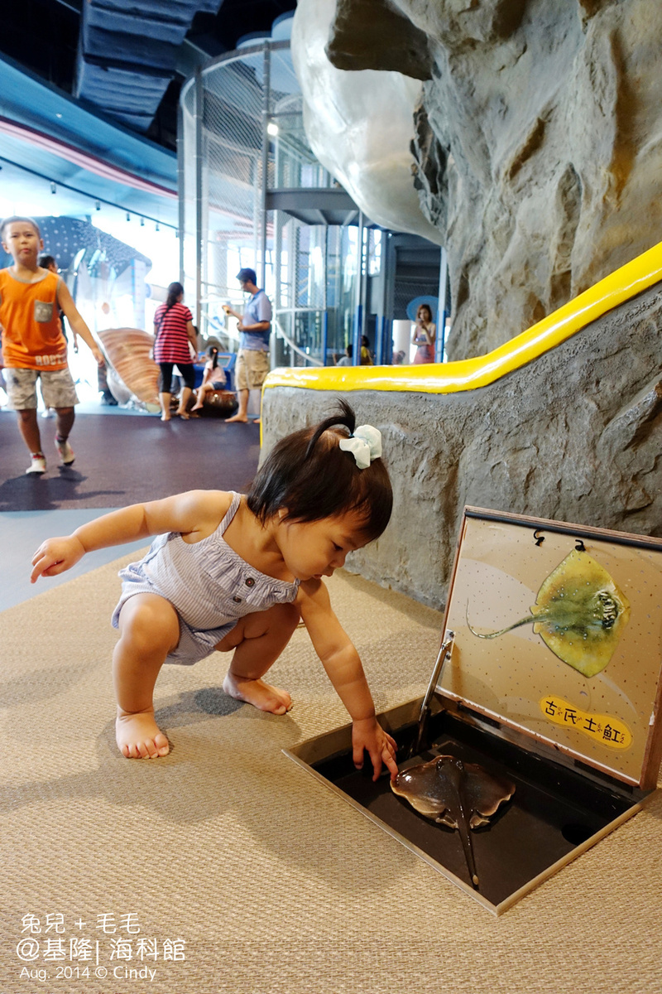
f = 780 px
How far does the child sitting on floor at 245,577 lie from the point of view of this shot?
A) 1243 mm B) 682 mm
A
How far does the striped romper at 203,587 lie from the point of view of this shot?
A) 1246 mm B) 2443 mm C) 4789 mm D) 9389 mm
A
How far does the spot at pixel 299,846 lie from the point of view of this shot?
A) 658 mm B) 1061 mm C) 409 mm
B
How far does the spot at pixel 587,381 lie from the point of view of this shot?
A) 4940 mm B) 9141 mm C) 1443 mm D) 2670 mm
C
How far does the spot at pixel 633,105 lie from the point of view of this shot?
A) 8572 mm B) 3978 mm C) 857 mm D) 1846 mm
D
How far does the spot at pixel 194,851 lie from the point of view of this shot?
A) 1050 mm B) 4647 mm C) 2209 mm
A
